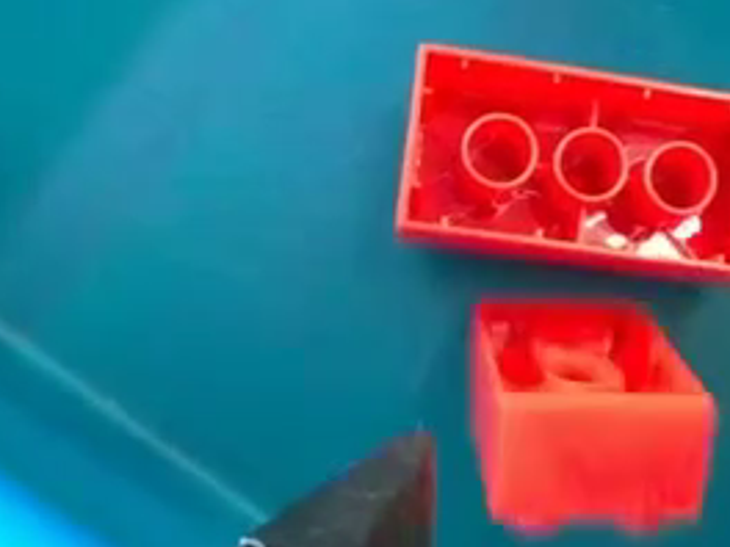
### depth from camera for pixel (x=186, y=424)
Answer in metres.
Depth: 0.176 metres.

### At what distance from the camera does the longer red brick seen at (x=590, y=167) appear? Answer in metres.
About 0.158 metres from the camera.

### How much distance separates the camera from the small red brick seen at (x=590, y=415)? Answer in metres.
Roughly 0.122 metres from the viewpoint.

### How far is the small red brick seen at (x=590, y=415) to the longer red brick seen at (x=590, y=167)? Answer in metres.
approx 0.054 metres

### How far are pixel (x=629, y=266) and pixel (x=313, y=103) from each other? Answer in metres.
Estimated: 0.069 metres.

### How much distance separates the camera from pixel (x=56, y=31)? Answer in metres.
The depth is 0.186 metres.

